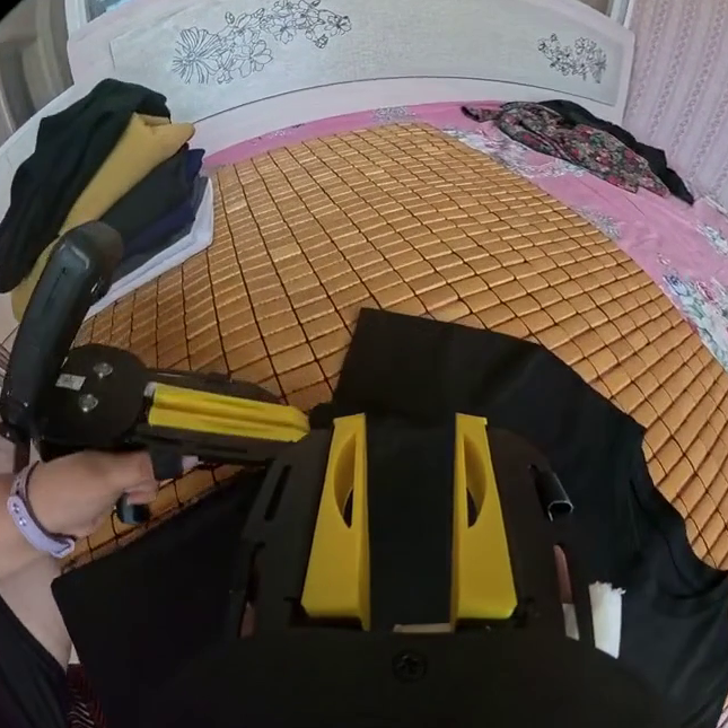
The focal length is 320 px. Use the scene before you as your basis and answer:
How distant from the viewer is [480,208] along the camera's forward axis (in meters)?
0.436

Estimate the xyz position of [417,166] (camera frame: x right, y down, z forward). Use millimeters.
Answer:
(84, -368, 529)

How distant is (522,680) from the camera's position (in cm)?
3.0

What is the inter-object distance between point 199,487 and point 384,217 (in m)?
0.392

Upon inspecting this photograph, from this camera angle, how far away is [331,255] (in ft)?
1.258

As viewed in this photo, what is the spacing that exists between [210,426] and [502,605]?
0.188 meters

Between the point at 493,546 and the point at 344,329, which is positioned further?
the point at 344,329

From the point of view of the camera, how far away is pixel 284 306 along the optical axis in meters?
0.340

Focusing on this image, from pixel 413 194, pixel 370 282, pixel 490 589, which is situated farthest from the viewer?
pixel 413 194

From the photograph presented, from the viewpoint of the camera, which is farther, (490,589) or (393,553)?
(393,553)

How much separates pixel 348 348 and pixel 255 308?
0.396ft

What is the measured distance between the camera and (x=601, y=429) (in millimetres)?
222

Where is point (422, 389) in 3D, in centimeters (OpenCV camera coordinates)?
(4.9, 2.1, 26.5)

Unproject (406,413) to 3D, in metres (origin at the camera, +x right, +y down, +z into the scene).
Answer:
(0.034, 0.040, 0.253)

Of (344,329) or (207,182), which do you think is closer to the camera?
(344,329)

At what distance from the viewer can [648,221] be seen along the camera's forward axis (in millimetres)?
448

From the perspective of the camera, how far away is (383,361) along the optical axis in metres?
0.285

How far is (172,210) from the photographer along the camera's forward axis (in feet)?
1.111

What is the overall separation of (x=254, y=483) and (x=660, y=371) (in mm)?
431

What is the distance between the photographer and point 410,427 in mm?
244

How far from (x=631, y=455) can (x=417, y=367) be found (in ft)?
0.697

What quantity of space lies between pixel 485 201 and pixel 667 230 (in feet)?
1.402

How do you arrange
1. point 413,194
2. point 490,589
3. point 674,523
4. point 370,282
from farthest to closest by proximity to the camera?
point 413,194, point 370,282, point 674,523, point 490,589
